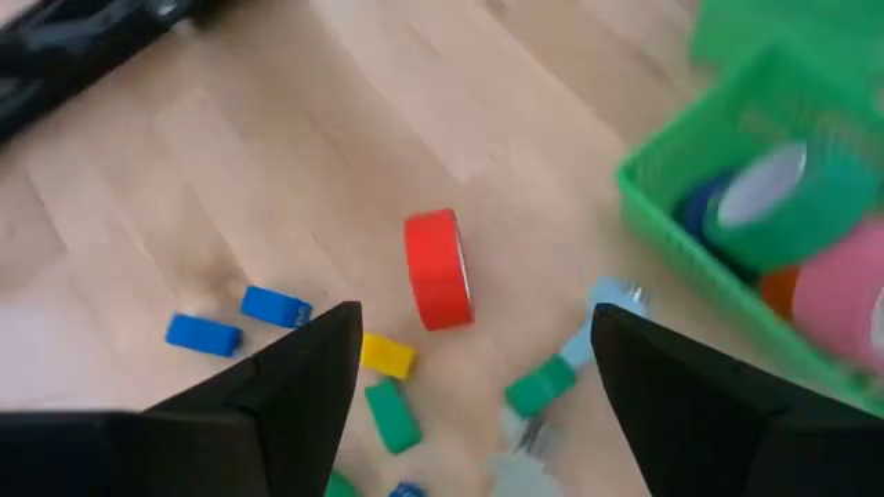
Query: Is it the green basket located at (781, 98) or the red tape roll located at (434, 253) that's closer to the gripper fingers?
Result: Out of the green basket located at (781, 98) and the red tape roll located at (434, 253), the TCP is closer to the red tape roll.
Query: gripper has to go left to reach the green tape roll located at (796, 199)? True or false?
Result: False
Query: Please report the left/right offset of the pink roll located at (839, 297) from the gripper. I need it in millimetres.
Result: Laterally, the pink roll located at (839, 297) lies away from the gripper tips by 145 millimetres to the right.
Query: How far is the green tape roll located at (796, 199) in front of your fingers, counting only the gripper's forward direction (millimetres)?
Result: For the fingertips to be even with the green tape roll located at (796, 199), the arm must advance 78 millimetres.
